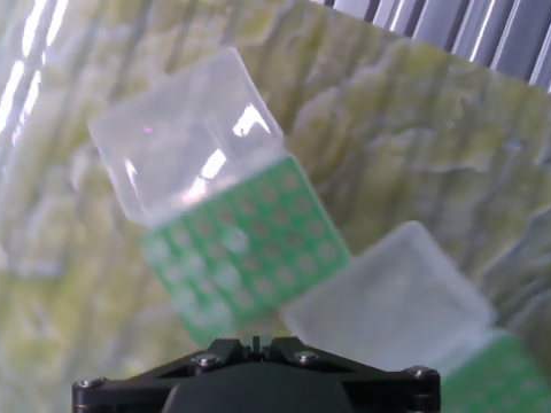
what depth is point x=180, y=189 at
Give it in cm. A rough figure will do. -> 48 cm
what depth is point x=9, y=212 at
Give it in cm. A rough figure will do. -> 48 cm
what depth is point x=544, y=319 at
Give it in cm. A rough figure will do. -> 49 cm
what depth is point x=49, y=62 at
Give it in cm. A rough figure will do. -> 48 cm
what depth is point x=545, y=216 at
Give it in cm. A rough figure will do. -> 49 cm
